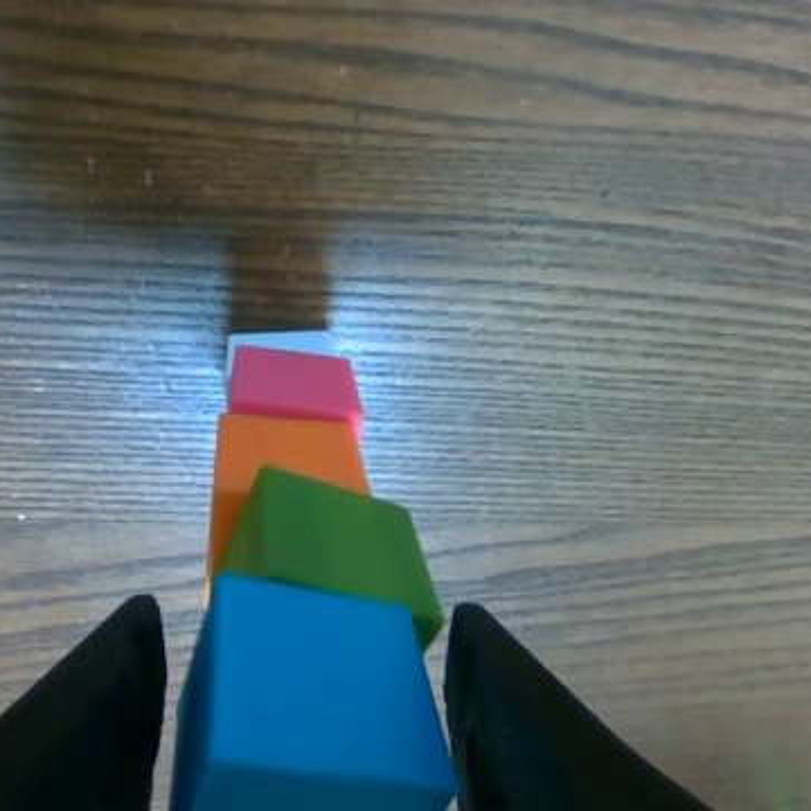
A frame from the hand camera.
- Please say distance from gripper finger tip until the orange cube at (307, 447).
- 1.6 in
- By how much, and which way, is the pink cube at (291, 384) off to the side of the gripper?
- left: 0.3 in
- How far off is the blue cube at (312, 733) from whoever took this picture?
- 2.9 in
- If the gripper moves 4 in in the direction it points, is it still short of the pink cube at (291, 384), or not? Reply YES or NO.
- NO
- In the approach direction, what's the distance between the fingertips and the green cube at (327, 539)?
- 0.3 in
